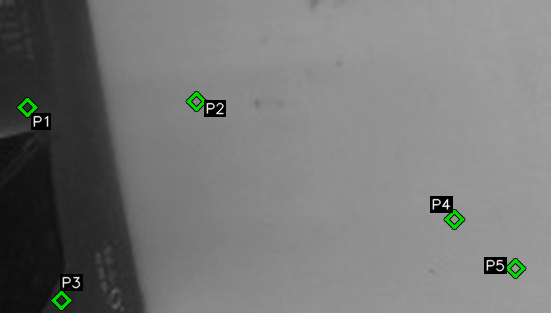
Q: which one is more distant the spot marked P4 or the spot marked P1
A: The spot marked P4 is more distant.
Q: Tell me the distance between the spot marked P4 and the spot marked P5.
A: roughly 3.0 centimetres
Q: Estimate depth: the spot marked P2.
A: The camera is 22.1 centimetres from the spot marked P2.
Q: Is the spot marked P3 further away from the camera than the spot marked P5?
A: No.
